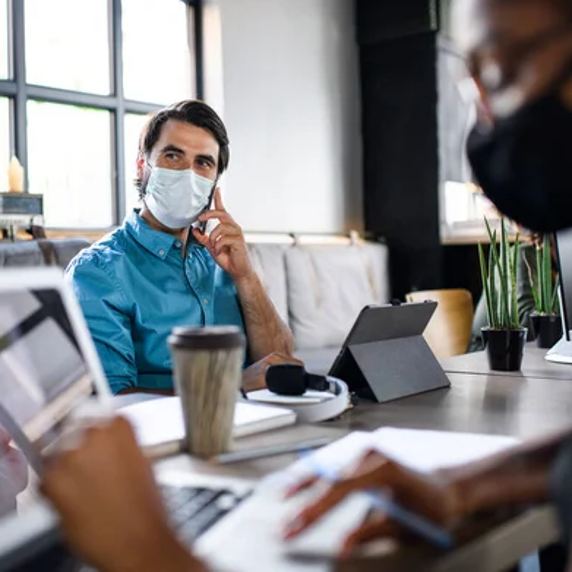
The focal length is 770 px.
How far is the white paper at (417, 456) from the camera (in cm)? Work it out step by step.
Edge pixels: (309, 454), (513, 445)
Actual span across the view ≈ 23.6 cm
Apparent span = √((513 − 309)² + (454 − 445)²) = 204 px
Distance = focal length × actual span ÷ apparent span = 770 × 23.6 ÷ 204 = 89.1 cm
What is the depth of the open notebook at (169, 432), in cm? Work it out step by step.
Edge pixels: (139, 444), (293, 411)
Actual span across the view ≈ 20.6 cm
Apparent span = √((293 − 139)² + (444 − 411)²) = 157 px
Distance = focal length × actual span ÷ apparent span = 770 × 20.6 ÷ 157 = 101.0 cm
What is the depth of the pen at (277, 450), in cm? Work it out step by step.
Edge pixels: (209, 460), (331, 441)
Actual span across the view ≈ 14.1 cm
Apparent span = √((331 − 209)² + (460 − 441)²) = 123 px
Distance = focal length × actual span ÷ apparent span = 770 × 14.1 ÷ 123 = 88.3 cm
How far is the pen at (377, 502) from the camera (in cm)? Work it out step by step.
Edge pixels: (305, 456), (453, 545)
Actual span across the view ≈ 13.7 cm
Apparent span = √((453 − 305)² + (545 − 456)²) = 173 px
Distance = focal length × actual span ÷ apparent span = 770 × 13.7 ÷ 173 = 61.0 cm
